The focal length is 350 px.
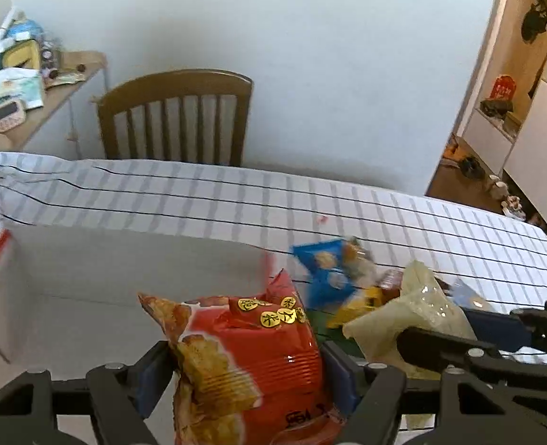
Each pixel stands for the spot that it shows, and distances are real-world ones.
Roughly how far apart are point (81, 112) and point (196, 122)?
34.4 cm

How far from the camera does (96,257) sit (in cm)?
32.7

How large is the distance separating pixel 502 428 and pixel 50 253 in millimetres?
386

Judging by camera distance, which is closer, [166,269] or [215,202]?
[166,269]

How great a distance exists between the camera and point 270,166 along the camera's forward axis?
4.397 feet

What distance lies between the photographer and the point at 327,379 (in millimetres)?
119

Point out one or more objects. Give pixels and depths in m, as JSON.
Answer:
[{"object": "open box", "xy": [98, 289], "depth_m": 0.351}, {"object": "checked tablecloth", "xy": [416, 217], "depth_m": 0.587}, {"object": "red chip bag", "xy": [250, 374], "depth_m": 0.113}]

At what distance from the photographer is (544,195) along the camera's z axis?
1.877 meters

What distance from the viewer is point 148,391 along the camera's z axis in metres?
0.096

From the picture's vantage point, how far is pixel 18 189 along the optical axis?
460 millimetres

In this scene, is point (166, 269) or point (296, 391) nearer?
point (296, 391)

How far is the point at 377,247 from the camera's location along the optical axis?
51.4 cm

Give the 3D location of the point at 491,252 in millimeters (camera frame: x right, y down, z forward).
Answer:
(395, 43, 557)

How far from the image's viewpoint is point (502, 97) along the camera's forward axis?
250.3 centimetres

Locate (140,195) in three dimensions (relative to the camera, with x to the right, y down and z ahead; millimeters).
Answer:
(-203, -45, 521)

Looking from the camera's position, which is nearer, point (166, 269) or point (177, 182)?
point (166, 269)

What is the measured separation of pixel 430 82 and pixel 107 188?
3.681 ft

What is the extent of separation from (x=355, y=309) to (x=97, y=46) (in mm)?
1117
